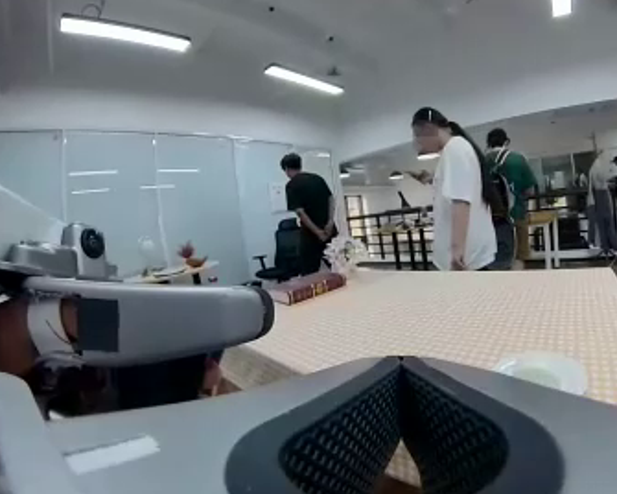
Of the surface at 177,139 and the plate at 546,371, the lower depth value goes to the plate at 546,371.
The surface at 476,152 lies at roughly 1.12 m from the camera.
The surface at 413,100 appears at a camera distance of 3.81 m.
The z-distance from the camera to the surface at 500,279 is 0.82 m.
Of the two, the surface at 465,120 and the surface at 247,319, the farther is the surface at 465,120.
